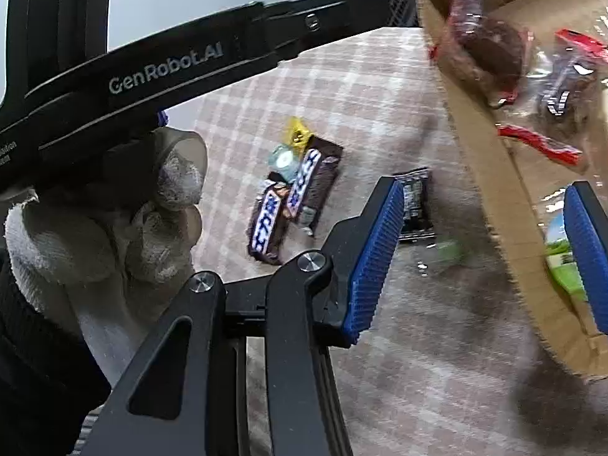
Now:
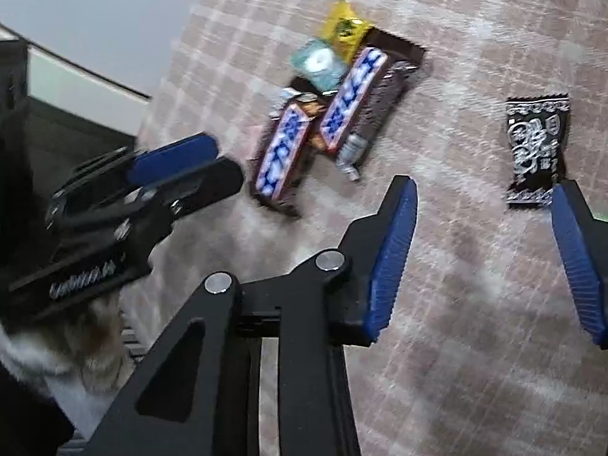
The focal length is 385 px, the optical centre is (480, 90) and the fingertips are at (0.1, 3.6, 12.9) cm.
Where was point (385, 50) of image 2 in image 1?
[320, 150]
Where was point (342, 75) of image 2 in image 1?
[297, 169]
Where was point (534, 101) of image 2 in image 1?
[407, 173]
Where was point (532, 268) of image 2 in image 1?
[418, 283]
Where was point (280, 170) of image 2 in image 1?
[265, 234]
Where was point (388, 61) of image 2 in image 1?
[321, 157]
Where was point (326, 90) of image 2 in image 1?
[289, 179]
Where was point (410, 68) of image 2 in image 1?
[335, 160]
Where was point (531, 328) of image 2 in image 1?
[424, 324]
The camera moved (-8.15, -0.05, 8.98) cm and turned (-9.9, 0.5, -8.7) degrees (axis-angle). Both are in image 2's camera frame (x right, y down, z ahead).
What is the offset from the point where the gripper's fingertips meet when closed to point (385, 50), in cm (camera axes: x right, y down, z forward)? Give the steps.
Same point in image 1: (320, 150)
Lens distortion: too large to triangulate
Estimated depth ≈ 19.3 cm
Right of the camera ≈ -4.9 cm
Down from the camera ≈ -2.1 cm
From the fingertips = (right, down, depth) − fingertips = (-4.9, -2.1, 19.3) − (0.1, 3.6, 12.9) = (-5.0, -5.7, 6.4) cm
Would the fingertips close on that exact spot? no
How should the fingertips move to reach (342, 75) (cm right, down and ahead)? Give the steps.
Same point in image 1: (297, 169)
Lens distortion: too large to triangulate
Estimated depth ≈ 20.2 cm
Right of the camera ≈ -7.6 cm
Down from the camera ≈ -0.8 cm
From the fingertips = (right, down, depth) − fingertips = (-7.6, -0.8, 20.2) − (0.1, 3.6, 12.9) = (-7.7, -4.4, 7.3) cm
Would the fingertips close on that exact spot? no
